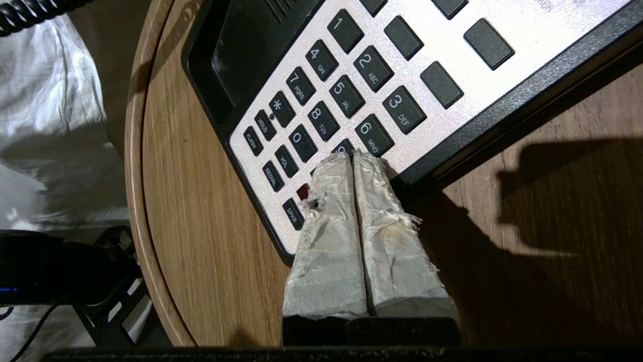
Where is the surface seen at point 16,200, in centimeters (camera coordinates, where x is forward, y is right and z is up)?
(46.7, -44.4, -2.4)

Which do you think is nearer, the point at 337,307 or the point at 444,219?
the point at 337,307

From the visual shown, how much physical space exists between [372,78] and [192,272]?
0.214 m

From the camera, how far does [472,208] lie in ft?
0.488

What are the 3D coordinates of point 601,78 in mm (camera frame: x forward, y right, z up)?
(120, 107, 40)

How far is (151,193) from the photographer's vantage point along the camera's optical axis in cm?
29.0

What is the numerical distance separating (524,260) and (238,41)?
0.184m

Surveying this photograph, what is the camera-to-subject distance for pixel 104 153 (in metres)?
0.474

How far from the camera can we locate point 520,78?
0.101 m

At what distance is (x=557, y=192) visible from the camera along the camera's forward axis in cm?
13.0

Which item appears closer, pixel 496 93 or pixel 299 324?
pixel 299 324

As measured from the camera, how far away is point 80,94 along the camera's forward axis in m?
0.411

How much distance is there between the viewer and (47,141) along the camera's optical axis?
1.392ft

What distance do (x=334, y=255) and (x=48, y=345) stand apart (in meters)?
0.810

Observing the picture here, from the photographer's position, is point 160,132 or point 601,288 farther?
point 160,132

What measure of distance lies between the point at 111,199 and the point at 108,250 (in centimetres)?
9.0

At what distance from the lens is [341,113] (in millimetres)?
142

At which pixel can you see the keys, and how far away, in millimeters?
[346,95], 139 millimeters
